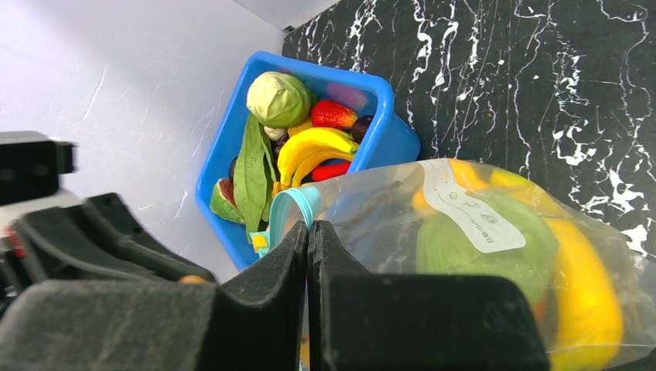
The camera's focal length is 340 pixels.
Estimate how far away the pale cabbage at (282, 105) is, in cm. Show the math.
Real size: about 9.2 cm
Endpoints: (259, 76), (298, 124)
Apparent size = sqrt((298 - 259)^2 + (124 - 76)^2) = 62 px
Depth = focal length * real size / apparent size = 340 * 9.2 / 62 = 50.5 cm
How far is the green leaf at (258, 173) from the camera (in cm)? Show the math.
Real size: about 7.4 cm
Endpoints: (233, 173), (275, 173)
Apparent size = 275 - 233 = 42 px
Depth = focal length * real size / apparent size = 340 * 7.4 / 42 = 59.9 cm
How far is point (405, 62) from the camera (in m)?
0.506
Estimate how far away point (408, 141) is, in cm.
41.2
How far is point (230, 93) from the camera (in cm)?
73.3
